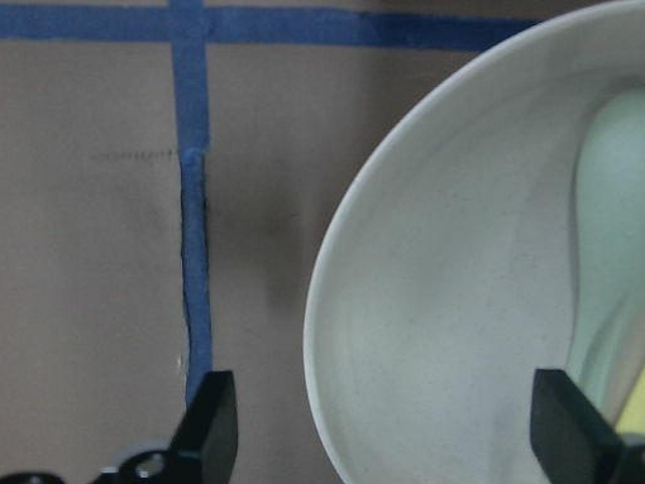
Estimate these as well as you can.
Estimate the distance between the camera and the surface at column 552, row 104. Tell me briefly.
0.181 m or so.
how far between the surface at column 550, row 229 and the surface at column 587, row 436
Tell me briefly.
I get 0.096 m.
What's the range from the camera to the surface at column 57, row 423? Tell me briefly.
0.215 m, roughly.
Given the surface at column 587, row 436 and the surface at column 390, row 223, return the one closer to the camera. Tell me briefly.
The surface at column 587, row 436 is the nearer one.
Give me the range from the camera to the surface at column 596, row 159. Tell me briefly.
I'd say 0.173 m.
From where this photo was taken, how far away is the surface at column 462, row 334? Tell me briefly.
Approximately 0.206 m.
